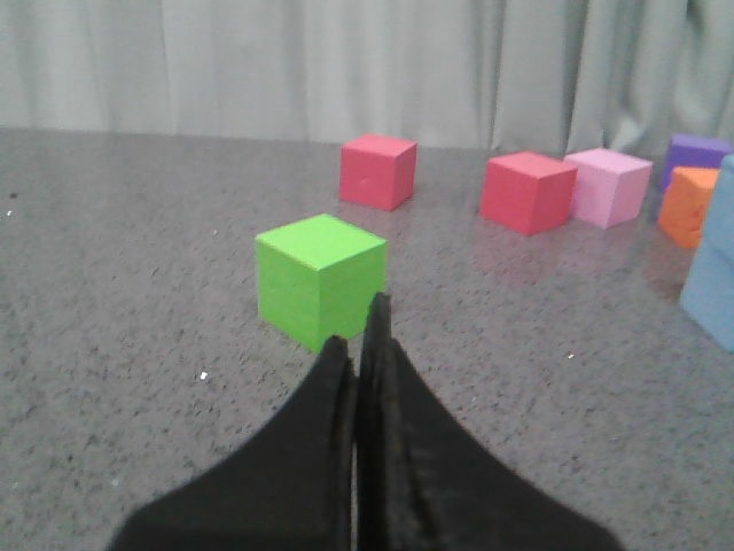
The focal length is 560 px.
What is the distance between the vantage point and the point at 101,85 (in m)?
0.744

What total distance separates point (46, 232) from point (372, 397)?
0.468m

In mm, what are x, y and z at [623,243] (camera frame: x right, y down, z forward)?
(236, -6, 523)

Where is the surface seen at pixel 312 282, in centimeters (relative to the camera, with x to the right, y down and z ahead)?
(-3.2, 1.9, 32.5)

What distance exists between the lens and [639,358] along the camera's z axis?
363 mm

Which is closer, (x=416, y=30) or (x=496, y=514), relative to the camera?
(x=496, y=514)

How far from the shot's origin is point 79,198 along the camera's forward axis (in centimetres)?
55.2

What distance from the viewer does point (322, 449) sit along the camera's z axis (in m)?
0.074

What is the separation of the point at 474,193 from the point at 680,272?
0.737 ft

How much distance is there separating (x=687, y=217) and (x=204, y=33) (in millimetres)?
591

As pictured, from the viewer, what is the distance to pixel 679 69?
30.81 inches

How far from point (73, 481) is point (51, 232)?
0.289 meters

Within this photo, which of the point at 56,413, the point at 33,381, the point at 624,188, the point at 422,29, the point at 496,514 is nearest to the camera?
the point at 496,514

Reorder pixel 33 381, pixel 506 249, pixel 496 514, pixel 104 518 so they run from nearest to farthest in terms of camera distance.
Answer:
pixel 496 514 → pixel 104 518 → pixel 33 381 → pixel 506 249

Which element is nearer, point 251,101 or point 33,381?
point 33,381

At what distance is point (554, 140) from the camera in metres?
0.803

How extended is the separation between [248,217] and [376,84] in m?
0.325

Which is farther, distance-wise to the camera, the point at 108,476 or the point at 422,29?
the point at 422,29

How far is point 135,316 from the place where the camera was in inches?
14.71

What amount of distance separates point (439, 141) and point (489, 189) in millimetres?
267

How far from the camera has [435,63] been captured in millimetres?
747

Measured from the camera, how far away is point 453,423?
0.086m

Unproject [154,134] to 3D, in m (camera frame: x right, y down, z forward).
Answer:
(-0.290, -0.156, 0.767)
